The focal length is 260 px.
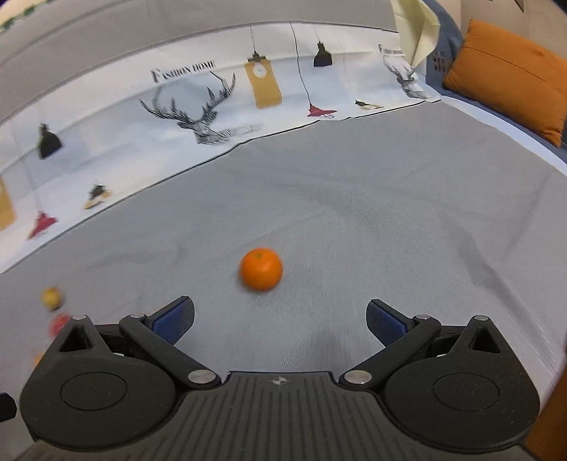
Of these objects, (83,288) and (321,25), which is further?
(321,25)

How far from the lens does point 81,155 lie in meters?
0.371

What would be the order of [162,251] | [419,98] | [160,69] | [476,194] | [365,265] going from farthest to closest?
[419,98], [160,69], [476,194], [162,251], [365,265]

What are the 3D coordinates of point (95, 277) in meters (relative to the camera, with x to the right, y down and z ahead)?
(-0.214, 0.044, 0.249)

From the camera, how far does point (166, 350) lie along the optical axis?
0.067 m

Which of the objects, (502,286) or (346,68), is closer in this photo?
(502,286)

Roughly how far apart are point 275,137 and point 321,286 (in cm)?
31.3

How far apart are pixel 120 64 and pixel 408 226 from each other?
535 mm

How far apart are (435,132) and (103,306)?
615 millimetres

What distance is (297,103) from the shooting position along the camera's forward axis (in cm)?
52.9

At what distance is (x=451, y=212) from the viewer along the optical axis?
27.1 centimetres

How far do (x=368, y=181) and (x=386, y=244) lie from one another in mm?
113

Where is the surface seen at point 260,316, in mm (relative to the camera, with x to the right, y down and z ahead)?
(-16, 62, 205)

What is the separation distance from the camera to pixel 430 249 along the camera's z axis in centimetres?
23.5

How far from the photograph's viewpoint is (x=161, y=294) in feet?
0.745

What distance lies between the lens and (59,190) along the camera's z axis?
0.363 meters

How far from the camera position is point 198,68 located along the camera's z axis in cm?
41.6

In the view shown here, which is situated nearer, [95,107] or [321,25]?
[95,107]

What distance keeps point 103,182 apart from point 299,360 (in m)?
0.438

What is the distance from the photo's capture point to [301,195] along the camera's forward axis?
12.45 inches

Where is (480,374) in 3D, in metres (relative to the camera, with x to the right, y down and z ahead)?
(0.051, 0.035, 0.047)

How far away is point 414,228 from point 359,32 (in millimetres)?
599

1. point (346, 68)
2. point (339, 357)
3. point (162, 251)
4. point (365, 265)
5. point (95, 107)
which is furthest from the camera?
point (346, 68)
